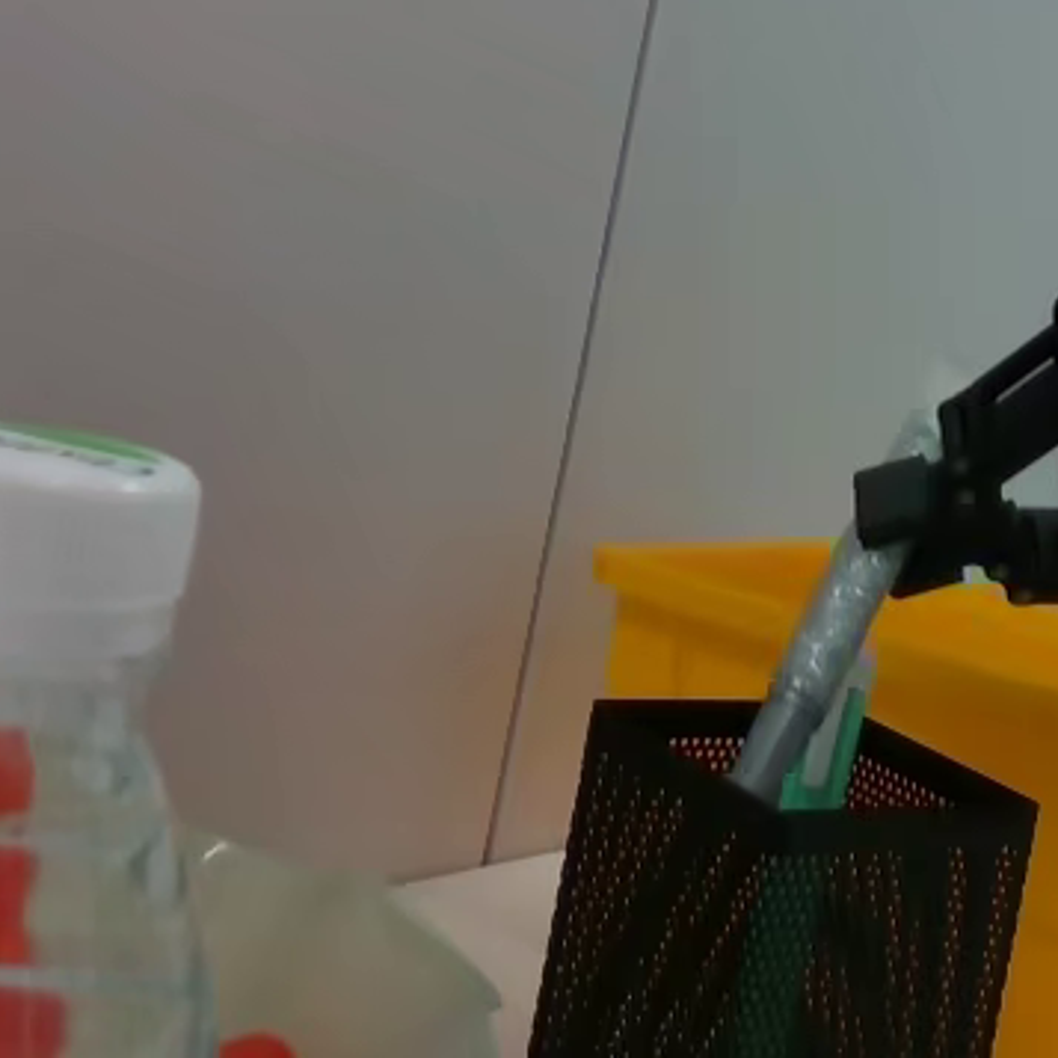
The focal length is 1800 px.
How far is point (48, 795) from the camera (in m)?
0.171
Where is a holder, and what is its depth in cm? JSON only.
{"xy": [783, 914], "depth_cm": 35.0}
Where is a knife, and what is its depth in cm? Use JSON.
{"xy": [825, 674], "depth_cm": 40.1}
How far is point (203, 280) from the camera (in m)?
0.472
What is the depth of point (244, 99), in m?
0.471
